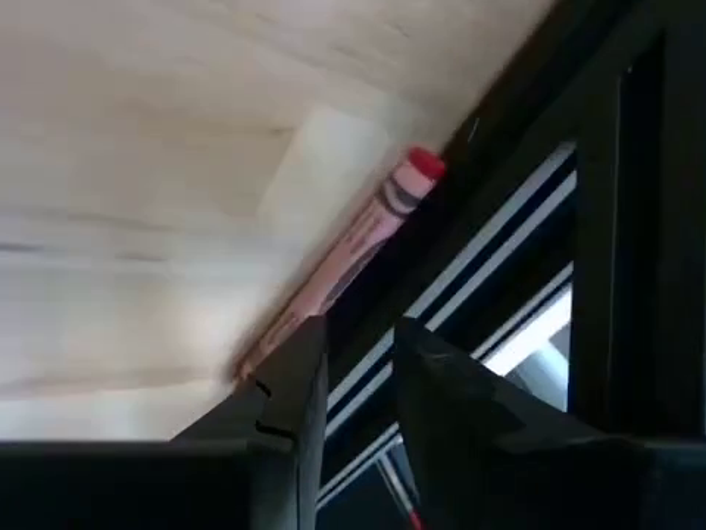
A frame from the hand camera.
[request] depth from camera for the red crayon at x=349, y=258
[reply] roughly 11.4 centimetres
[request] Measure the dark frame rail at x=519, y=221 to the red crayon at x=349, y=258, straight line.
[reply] roughly 4.1 centimetres
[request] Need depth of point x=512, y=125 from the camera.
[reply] roughly 10.2 centimetres
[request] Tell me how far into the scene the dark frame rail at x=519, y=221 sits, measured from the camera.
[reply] roughly 11.4 centimetres
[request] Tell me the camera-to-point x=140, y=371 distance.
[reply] roughly 11.7 centimetres
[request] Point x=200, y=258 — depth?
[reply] roughly 9.7 centimetres
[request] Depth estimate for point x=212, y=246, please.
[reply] roughly 9.6 centimetres
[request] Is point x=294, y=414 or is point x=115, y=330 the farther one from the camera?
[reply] point x=115, y=330
